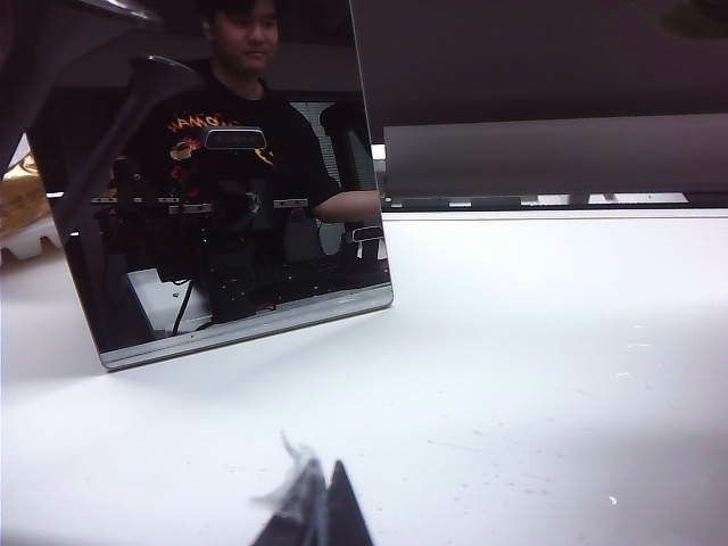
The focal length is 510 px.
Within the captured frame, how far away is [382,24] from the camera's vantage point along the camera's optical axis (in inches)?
20.45

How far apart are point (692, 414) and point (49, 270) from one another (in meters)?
0.492

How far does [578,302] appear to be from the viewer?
357 millimetres

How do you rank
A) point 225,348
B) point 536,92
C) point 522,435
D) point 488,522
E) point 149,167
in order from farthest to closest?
1. point 536,92
2. point 225,348
3. point 149,167
4. point 522,435
5. point 488,522

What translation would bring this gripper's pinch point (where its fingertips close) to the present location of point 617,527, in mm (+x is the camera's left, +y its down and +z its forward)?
(-113, 70, 127)

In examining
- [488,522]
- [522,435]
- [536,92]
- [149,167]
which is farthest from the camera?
[536,92]

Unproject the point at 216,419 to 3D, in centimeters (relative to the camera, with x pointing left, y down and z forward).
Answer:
(8.8, 8.1, 29.1)

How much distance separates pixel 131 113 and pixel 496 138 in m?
0.369

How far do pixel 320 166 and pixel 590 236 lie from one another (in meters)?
0.240

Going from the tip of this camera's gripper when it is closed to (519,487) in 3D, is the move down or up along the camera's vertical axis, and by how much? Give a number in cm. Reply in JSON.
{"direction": "down", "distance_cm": 6.1}

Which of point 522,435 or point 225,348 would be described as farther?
point 225,348

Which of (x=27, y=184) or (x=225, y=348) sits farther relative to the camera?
(x=27, y=184)

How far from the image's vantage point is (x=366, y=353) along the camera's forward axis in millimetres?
328

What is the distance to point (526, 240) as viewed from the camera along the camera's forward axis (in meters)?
0.433

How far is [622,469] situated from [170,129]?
29.8cm

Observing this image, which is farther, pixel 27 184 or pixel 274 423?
pixel 27 184

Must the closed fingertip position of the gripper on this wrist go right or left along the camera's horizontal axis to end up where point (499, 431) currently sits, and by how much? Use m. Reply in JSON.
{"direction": "right", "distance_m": 0.075}

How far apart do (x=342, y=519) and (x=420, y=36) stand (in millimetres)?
523

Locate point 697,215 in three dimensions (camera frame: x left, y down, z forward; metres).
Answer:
(-0.279, -0.051, 0.446)

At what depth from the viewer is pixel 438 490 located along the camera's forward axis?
9.54 inches

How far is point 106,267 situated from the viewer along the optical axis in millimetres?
311

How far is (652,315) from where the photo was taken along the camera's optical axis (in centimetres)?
33.9

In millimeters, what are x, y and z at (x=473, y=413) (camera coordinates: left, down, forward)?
(-54, 75, 280)

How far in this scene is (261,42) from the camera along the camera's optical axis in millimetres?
298

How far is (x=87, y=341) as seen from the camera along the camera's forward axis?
14.24 inches

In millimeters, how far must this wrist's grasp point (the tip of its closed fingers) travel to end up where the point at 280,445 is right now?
189

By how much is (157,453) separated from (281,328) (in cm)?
10.9
